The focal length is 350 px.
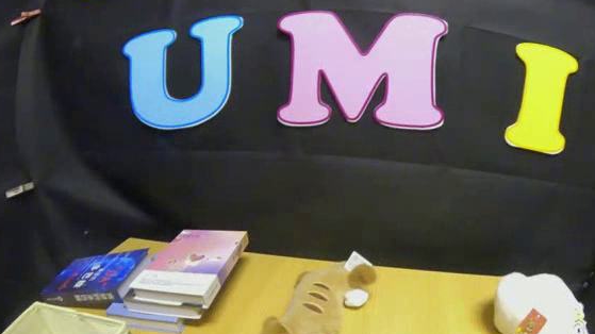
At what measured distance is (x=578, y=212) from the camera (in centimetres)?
65.3

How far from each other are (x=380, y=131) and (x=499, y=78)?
298mm

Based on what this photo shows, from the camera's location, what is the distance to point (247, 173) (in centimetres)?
84.5

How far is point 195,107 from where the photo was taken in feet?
2.734

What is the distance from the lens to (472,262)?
74.9 cm

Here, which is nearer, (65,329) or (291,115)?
(65,329)

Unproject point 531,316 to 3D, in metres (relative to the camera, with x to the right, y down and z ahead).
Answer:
(0.326, 0.223, 0.363)

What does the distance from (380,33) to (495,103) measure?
11.65 inches

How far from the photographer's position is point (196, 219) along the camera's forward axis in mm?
924

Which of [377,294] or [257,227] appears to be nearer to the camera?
[377,294]

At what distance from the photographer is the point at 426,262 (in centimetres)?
78.0

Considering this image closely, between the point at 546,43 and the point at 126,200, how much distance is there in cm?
120.3

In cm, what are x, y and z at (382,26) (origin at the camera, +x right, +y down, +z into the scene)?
(16.1, -35.7, 68.1)

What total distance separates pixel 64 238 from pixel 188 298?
2.730 ft

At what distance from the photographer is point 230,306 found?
0.594m

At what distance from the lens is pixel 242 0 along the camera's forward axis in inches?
29.06

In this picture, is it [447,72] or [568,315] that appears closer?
[568,315]
